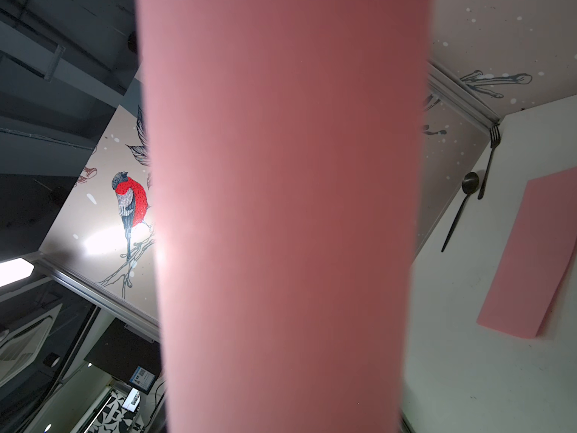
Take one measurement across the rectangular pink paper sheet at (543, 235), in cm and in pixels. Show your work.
Physical size ≈ 30.1 cm
Endpoints: (507, 333), (568, 169)
Size in the image = √((568 - 507)² + (333 - 169)²) = 175 px
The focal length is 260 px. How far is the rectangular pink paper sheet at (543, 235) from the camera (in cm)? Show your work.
Depth = focal length × physical size / size in the image = 260 × 30.1 / 175 = 44.7 cm
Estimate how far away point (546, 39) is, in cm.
51.3
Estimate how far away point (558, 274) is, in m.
0.391
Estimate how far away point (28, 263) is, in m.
0.659
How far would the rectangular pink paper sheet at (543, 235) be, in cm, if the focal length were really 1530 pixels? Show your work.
Depth = focal length × physical size / size in the image = 1530 × 30.1 / 175 = 263.2 cm
